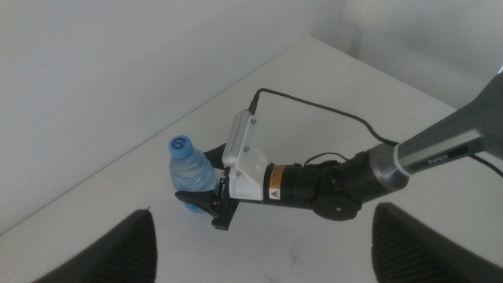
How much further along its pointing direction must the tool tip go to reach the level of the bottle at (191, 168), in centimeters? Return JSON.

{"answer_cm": 34.5}

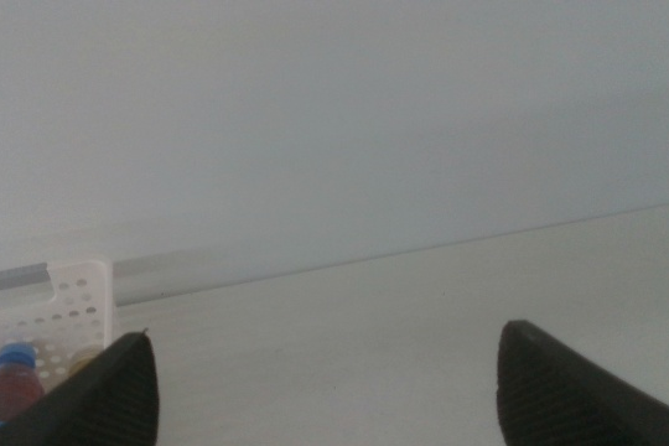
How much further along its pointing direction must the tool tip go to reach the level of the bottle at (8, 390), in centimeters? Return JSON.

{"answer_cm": 27.7}

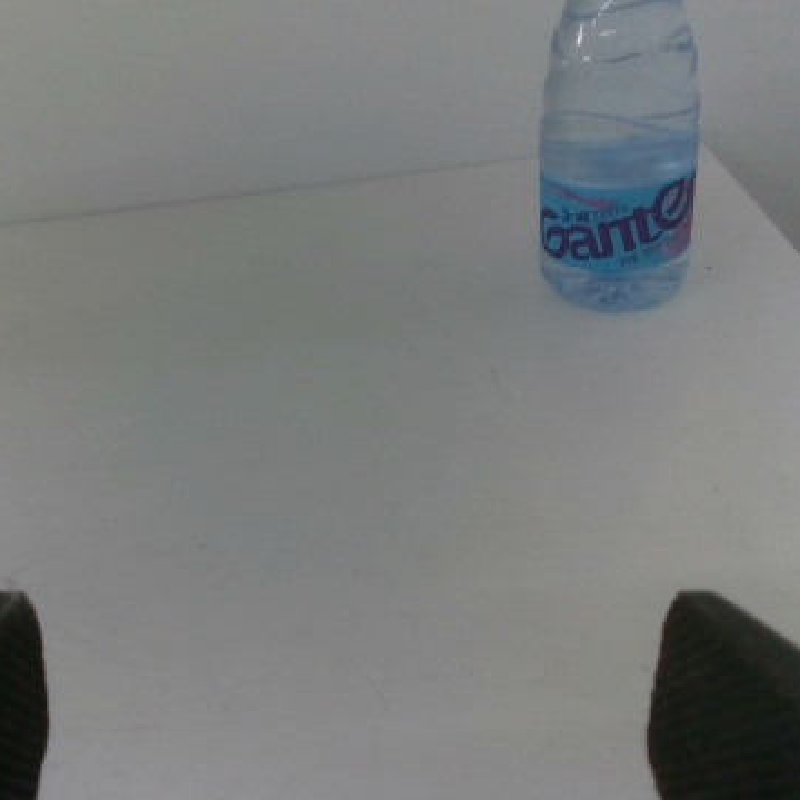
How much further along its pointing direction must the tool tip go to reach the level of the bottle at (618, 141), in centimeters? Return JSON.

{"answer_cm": 32.6}

